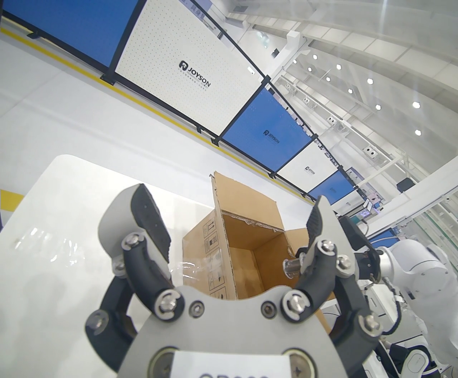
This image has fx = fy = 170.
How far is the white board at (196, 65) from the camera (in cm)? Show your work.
Real span ≈ 144.8 cm
Edge pixels: (133, 27), (248, 98)
Apparent span = √((248 − 133)² + (98 − 27)²) = 135 px
Depth = focal length × real span ÷ apparent span = 170 × 144.8 ÷ 135 = 182.3 cm
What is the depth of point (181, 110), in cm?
222.7
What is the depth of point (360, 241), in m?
0.30
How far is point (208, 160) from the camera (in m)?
2.21
